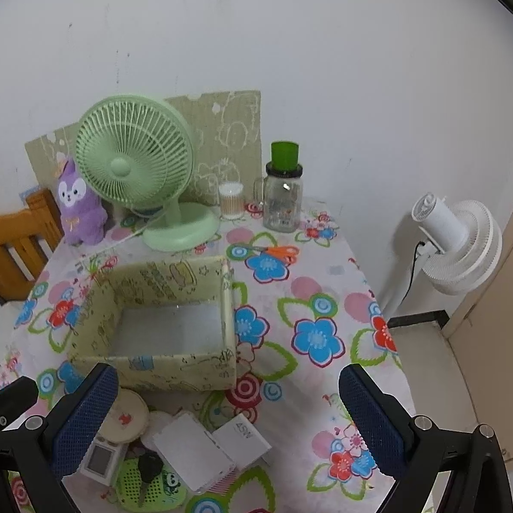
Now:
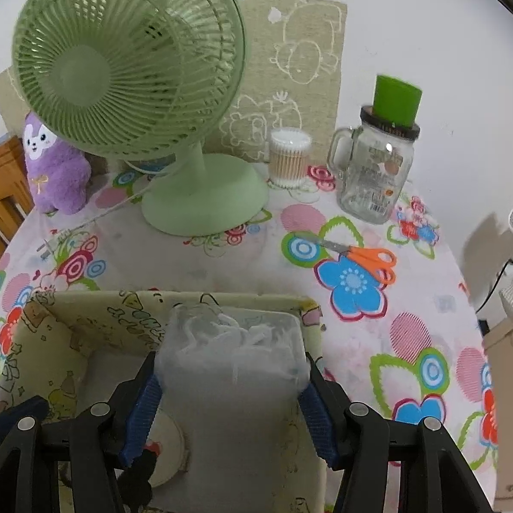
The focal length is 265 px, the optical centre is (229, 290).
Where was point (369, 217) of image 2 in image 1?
[282, 229]
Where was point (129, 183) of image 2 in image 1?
[132, 224]
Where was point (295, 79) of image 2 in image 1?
[232, 149]
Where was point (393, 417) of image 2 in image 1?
[294, 328]
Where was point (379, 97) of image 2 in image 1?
[274, 156]
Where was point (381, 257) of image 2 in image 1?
[288, 250]
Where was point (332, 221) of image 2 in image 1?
[258, 235]
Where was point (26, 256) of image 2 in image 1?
[65, 271]
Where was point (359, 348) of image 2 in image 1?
[270, 295]
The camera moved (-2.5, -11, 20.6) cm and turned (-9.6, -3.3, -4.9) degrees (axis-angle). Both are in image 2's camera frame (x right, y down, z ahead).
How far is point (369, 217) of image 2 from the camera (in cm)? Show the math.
In image 1: (282, 229)
Lens distortion: too large to triangulate
Depth ≈ 29.7 cm
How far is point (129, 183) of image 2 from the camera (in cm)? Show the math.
In image 1: (132, 224)
Lens distortion: too large to triangulate
Depth ≈ 39.1 cm
